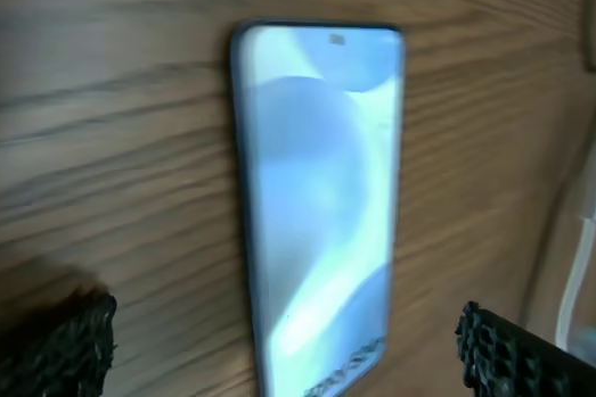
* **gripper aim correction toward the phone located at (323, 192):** 13 mm right; 15 mm up
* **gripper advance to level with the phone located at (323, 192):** 46 mm
